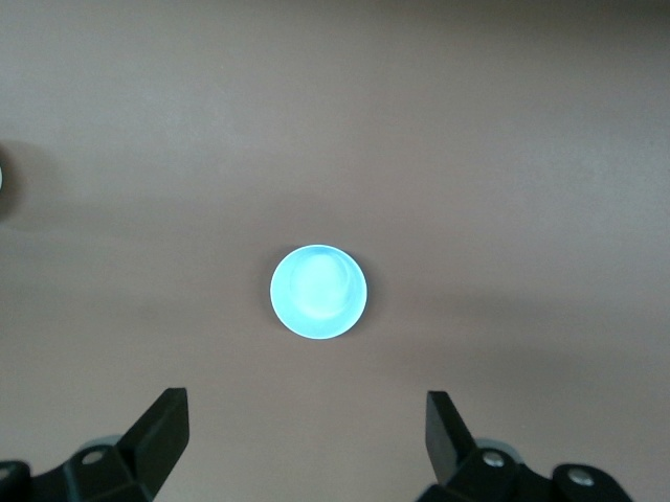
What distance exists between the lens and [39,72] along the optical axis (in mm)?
530

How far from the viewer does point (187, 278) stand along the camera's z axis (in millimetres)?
555

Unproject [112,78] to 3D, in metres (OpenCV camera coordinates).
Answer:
(-0.296, -0.229, 0.527)

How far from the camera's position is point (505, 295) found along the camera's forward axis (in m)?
0.539

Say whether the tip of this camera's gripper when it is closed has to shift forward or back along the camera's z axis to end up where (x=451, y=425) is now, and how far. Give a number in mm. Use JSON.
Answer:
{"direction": "back", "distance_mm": 42}

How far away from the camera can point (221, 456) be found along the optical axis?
0.582 metres

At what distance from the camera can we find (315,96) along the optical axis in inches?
20.43

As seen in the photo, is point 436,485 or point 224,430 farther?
point 224,430

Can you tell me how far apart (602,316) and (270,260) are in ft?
1.478

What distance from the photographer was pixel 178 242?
54.9cm

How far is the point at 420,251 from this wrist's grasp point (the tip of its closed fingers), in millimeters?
397

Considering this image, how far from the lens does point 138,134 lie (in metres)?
0.535

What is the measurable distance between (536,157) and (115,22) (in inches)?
22.43

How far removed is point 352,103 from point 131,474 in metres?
0.486

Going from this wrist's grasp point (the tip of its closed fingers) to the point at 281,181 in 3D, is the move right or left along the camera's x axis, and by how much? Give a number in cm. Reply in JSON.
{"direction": "left", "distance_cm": 6.4}

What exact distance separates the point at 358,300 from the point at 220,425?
0.899 feet

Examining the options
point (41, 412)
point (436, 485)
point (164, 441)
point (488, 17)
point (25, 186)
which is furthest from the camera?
point (41, 412)

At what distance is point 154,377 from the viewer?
1.880 feet

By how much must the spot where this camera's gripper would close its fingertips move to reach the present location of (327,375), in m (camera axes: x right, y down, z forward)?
(-0.004, 0.112, 0.399)

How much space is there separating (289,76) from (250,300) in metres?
0.299

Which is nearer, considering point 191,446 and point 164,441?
point 164,441

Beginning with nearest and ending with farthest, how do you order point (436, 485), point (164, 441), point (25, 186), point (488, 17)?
point (436, 485), point (164, 441), point (488, 17), point (25, 186)

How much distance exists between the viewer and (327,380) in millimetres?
563

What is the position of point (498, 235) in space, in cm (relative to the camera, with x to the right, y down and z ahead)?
(21.1, -2.2, 53.0)

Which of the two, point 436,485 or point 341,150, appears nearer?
point 436,485

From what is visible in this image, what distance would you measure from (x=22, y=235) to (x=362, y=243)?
0.472 metres

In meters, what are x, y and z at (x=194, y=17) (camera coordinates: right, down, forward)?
(-0.184, -0.302, 0.514)
